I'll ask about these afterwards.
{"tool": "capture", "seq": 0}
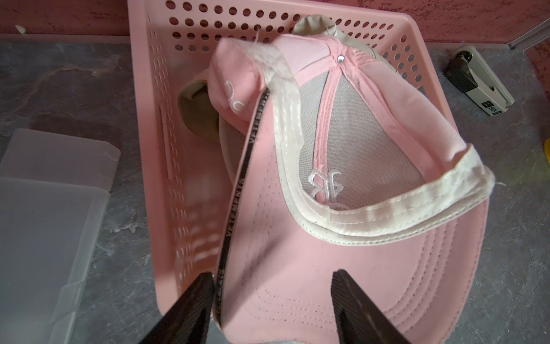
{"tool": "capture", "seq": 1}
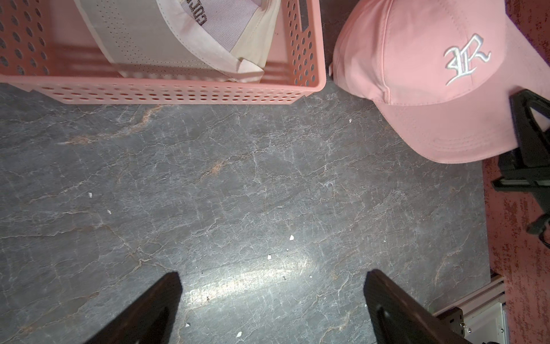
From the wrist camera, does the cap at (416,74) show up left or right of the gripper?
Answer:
right
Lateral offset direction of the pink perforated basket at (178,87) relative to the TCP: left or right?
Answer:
left
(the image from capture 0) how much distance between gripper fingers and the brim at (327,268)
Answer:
2.2 inches
